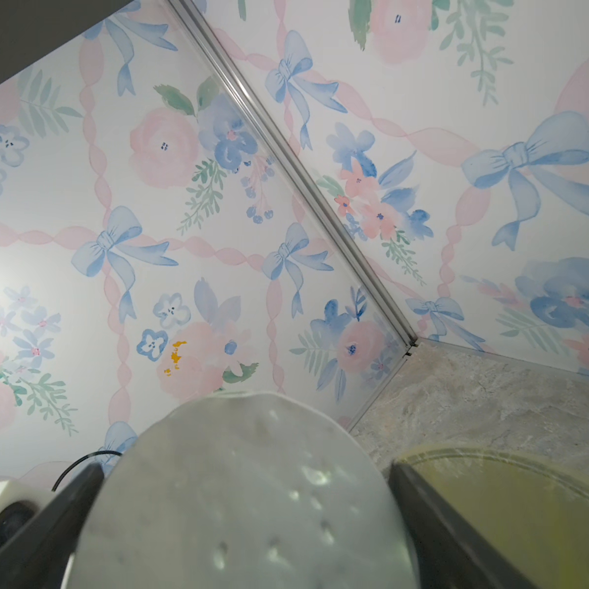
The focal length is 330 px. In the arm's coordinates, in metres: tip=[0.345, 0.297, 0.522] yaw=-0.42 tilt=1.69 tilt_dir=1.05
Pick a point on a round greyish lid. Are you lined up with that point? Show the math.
Round greyish lid: pixel (238, 500)
Spot straight below the gripper: (257, 482)
Error right in the picture: about 0.004 m
Error up in the picture: about -0.016 m
Picture right, in the arm's axes = (cos(yaw), sin(yaw)) = (cos(-0.42), sin(-0.42)) = (0.913, -0.408)
Picture up, in the arm's axes = (-sin(yaw), cos(yaw)) = (0.408, 0.913)
Move = error right * picture right + error up * picture up = 0.004 * (0.913, -0.408) + (-0.016) * (0.408, 0.913) = (-0.003, -0.016) m
Goal = tip + move = (0.345, 0.297) + (-0.003, -0.016) = (0.342, 0.281) m
Length of the move = sqrt((-0.003)^2 + (-0.016)^2) = 0.016 m
Lined up (within 0.02 m)? 0.016 < 0.02, so yes
